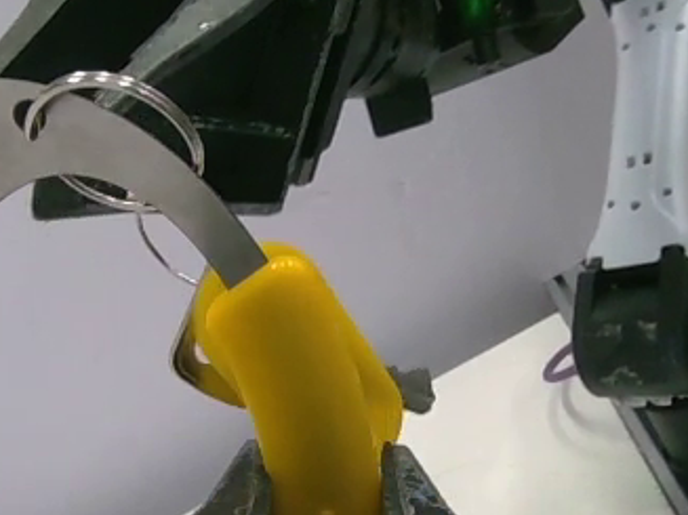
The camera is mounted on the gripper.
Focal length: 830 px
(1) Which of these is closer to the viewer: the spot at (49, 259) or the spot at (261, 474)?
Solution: the spot at (261, 474)
